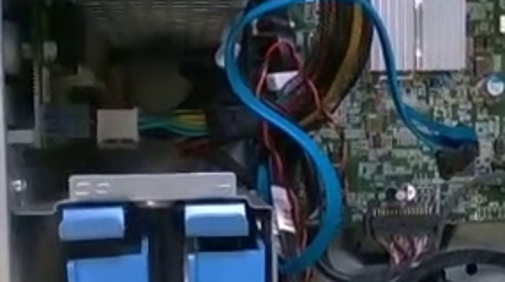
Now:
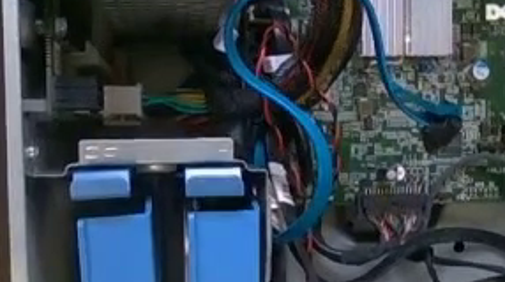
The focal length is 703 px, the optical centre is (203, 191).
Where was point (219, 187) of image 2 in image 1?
[222, 227]
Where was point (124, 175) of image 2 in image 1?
[118, 213]
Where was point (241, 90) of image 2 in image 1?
[242, 110]
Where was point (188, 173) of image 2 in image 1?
[187, 211]
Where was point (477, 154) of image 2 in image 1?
[491, 172]
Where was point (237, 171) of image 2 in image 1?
[240, 209]
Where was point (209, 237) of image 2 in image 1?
[210, 279]
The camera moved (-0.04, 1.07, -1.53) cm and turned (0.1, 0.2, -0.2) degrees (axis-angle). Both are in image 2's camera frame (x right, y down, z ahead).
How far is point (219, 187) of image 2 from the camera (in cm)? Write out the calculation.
Match in image 1: (222, 227)
Lens distortion: small
Corrected for the turn = (222, 227) rotated by (-0.1, -0.2, 0.2) degrees = (219, 228)
Disparity in y = 228 - 187 = 41 px
Pixels from centre = 228 - 191 = 37 px
Depth = (focal length * move down - pixels from centre * move ahead) / disparity = (703 * 1.07 - 37 * (-1.53)) / 41 = (752.21 - (-56.61)) / 41 = 808.82 / 41 = 19.7 cm
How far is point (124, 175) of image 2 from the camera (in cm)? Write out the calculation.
Match in image 1: (118, 213)
Lens distortion: small
Corrected for the turn = (118, 213) rotated by (-0.1, -0.2, 0.2) degrees = (115, 214)
Disparity in y = 214 - 175 = 39 px
Pixels from centre = 214 - 191 = 23 px
Depth = (focal length * move down - pixels from centre * move ahead) / disparity = (703 * 1.07 - 23 * (-1.53)) / 39 = (752.21 - (-35.19)) / 39 = 787.4 / 39 = 20.2 cm
